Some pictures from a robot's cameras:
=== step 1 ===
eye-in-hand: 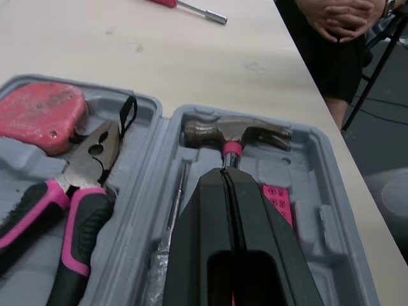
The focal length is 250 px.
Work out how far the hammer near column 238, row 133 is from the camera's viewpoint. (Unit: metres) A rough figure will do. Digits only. 0.18
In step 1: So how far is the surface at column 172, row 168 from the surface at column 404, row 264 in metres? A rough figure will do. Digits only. 0.15
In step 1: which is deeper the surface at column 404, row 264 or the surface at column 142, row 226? surface at column 404, row 264
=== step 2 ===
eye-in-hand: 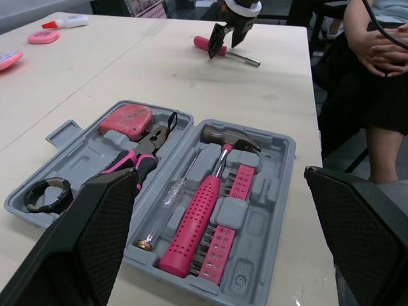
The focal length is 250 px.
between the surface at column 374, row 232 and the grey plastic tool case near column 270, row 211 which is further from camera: grey plastic tool case near column 270, row 211
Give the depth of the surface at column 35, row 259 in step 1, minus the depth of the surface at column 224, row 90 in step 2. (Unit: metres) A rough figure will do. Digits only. -0.30
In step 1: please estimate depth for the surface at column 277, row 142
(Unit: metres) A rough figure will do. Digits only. 0.19
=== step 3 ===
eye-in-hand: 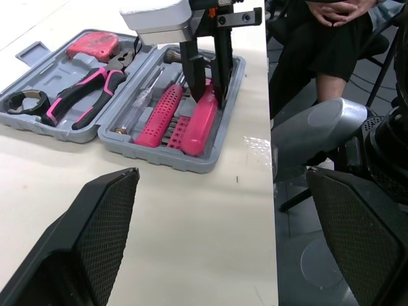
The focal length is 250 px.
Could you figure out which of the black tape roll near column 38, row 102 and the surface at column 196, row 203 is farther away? black tape roll near column 38, row 102
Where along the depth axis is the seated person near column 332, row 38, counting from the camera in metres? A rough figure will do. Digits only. 0.83
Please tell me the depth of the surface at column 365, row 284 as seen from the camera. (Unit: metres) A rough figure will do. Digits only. 0.07
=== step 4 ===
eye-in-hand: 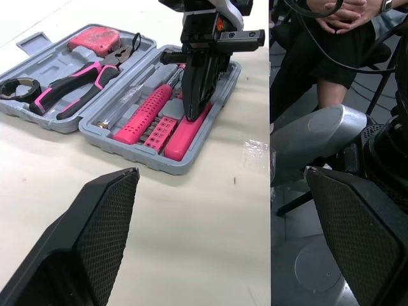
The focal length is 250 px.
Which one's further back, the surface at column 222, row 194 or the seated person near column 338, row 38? seated person near column 338, row 38
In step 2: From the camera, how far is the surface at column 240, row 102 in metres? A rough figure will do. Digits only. 0.39
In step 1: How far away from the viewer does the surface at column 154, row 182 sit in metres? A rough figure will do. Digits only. 0.15
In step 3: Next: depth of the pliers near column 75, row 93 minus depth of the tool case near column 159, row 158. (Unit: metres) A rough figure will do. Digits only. 0.05
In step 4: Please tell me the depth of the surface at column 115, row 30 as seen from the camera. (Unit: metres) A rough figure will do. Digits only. 0.36
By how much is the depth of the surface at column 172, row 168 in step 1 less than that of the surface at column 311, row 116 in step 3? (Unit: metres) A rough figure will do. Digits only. 0.23
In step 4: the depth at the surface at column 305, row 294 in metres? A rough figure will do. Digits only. 0.25
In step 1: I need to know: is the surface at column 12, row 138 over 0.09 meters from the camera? Yes
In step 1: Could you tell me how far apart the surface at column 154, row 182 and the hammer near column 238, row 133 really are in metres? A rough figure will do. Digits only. 0.07
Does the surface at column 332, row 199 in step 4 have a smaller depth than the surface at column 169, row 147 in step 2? Yes
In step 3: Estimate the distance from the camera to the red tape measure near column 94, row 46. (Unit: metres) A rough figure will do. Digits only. 0.34
